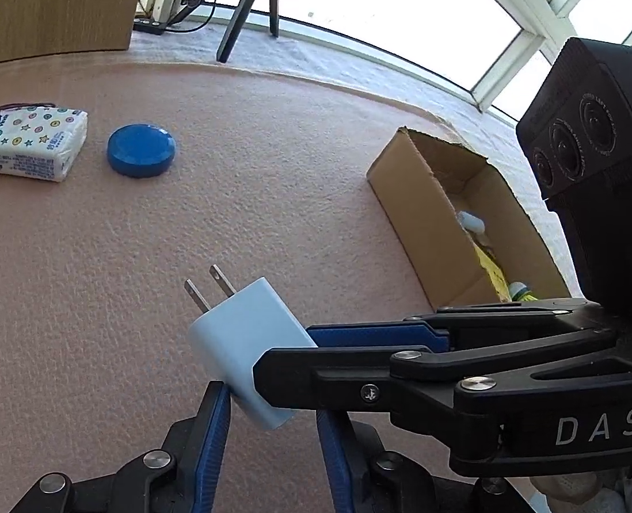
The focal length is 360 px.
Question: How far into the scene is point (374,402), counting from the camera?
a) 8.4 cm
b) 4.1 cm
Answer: a)

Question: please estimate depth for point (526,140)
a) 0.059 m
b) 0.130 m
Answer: b)

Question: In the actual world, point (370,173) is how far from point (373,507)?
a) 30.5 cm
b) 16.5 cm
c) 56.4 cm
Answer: a)

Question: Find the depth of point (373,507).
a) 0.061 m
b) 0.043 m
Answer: a)

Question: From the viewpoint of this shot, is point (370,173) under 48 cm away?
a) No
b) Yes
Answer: b)

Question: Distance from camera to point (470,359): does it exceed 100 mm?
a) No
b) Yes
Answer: a)

